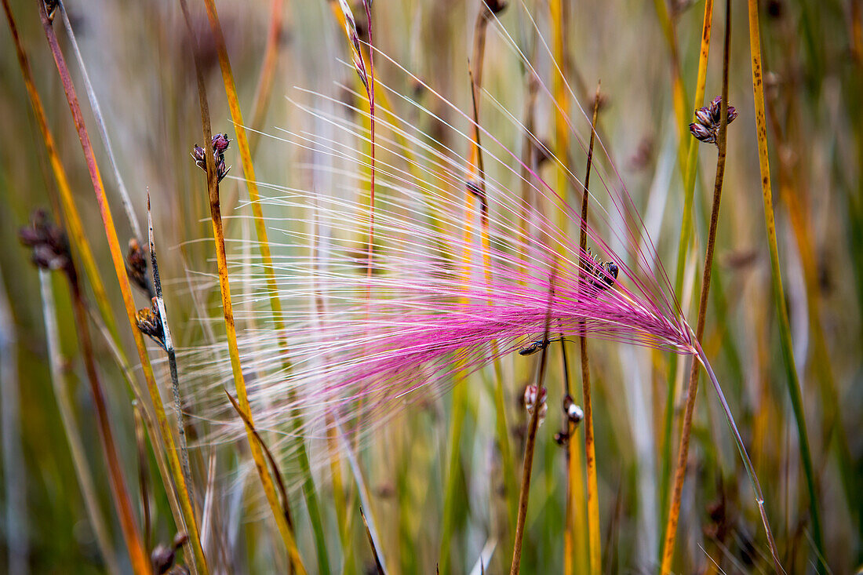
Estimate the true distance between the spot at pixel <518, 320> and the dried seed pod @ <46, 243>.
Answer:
about 99 millimetres
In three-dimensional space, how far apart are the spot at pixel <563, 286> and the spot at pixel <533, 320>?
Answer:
about 9 millimetres
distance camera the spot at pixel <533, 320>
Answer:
about 112 millimetres
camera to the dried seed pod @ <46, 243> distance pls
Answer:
about 125 millimetres
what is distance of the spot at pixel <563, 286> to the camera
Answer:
about 107 millimetres
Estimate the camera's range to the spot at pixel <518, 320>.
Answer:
about 111 millimetres
